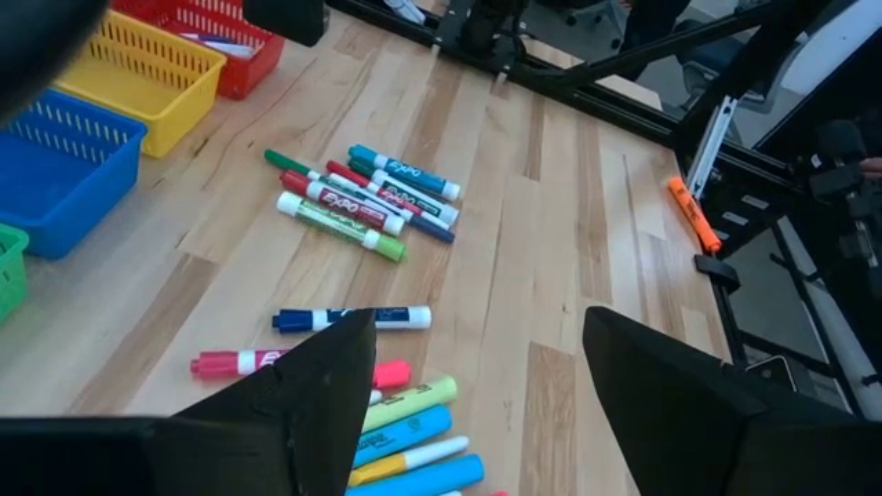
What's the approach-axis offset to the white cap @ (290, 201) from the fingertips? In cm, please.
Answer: I'd say 28.2 cm.
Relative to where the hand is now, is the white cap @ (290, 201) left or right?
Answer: Looks like left.
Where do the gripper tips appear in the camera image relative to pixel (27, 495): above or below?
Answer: In the camera image, the gripper tips are above pixel (27, 495).
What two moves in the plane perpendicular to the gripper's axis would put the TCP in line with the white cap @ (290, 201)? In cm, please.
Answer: It's 14.4 cm left and 3.5 cm down.
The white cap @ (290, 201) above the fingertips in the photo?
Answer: Yes.
